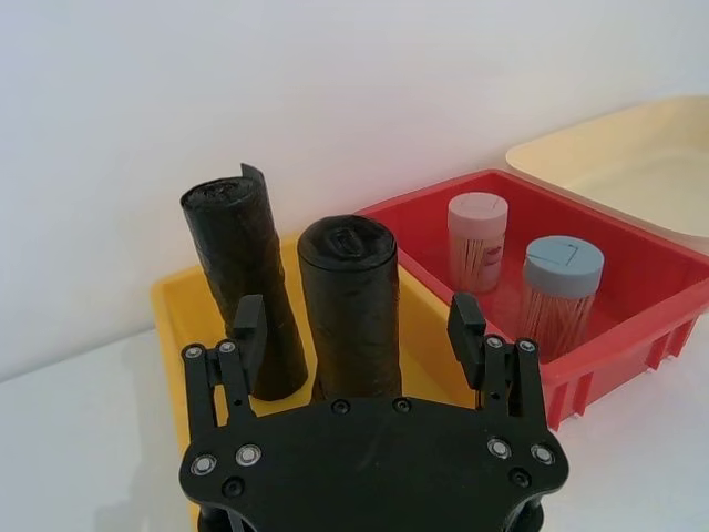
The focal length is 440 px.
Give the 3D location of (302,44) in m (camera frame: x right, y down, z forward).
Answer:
(-0.043, -0.192, 0.373)

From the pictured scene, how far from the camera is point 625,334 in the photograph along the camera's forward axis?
0.857 ft

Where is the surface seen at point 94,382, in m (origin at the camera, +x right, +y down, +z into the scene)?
(-0.228, 0.102, 0.381)

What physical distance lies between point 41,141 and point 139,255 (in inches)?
4.62

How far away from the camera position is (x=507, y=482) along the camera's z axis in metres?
0.101

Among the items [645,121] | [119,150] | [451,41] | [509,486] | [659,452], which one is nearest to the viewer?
[509,486]

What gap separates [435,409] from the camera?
0.391ft

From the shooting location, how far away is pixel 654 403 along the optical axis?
0.303 metres

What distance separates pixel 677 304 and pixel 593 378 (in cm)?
7.8

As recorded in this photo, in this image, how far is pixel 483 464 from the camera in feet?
0.344

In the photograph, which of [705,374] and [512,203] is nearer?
[705,374]

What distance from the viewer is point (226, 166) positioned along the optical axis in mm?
390

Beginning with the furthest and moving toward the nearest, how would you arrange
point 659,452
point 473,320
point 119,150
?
point 119,150 → point 659,452 → point 473,320

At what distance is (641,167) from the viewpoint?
600 millimetres

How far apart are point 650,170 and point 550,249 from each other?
1.326ft

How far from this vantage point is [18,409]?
0.361 meters

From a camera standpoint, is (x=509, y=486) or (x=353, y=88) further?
(x=353, y=88)

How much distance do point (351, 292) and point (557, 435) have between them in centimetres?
20.2

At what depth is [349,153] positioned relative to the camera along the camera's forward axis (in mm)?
439

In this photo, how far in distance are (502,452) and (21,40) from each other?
36.9 centimetres

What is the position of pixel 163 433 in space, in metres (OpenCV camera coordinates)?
(-0.145, 0.127, 0.330)

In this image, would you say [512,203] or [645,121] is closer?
[512,203]

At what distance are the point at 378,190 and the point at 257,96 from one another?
0.161 meters
